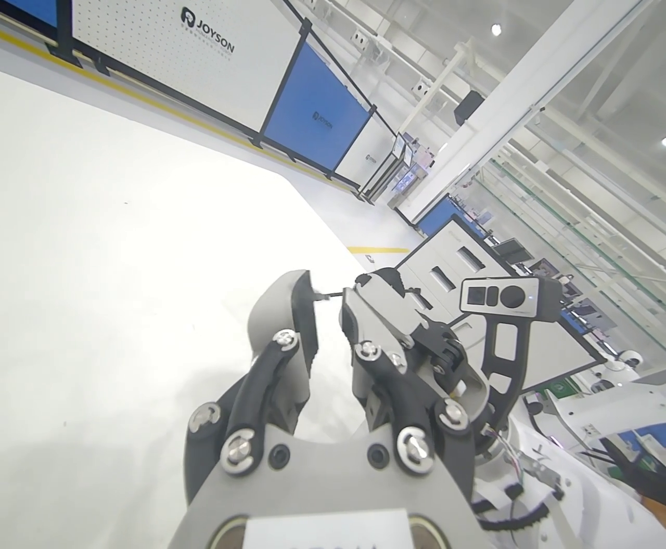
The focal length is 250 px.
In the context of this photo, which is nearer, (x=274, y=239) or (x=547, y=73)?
(x=274, y=239)

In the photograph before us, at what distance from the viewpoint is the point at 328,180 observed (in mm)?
3009

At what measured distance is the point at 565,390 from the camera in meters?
2.048

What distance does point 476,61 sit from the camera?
366.2 cm

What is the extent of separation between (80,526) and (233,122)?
261.8cm

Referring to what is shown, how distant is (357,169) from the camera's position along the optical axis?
3260 millimetres

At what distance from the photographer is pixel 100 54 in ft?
4.516

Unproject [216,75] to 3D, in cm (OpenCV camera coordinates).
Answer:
(-84.8, -161.8, 173.9)

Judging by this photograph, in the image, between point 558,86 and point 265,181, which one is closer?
point 265,181

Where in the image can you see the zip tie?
[328,296]

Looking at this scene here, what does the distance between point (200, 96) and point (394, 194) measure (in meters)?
3.059

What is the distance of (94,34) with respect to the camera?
129.8cm

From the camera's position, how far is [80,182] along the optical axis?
0.244 meters

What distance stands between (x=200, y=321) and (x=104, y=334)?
70 mm

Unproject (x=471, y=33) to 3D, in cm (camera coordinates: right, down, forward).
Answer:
(218.3, -393.1, 344.0)

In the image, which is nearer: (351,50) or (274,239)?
(274,239)

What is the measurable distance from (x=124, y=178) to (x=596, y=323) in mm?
4892

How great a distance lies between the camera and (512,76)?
8.509 ft
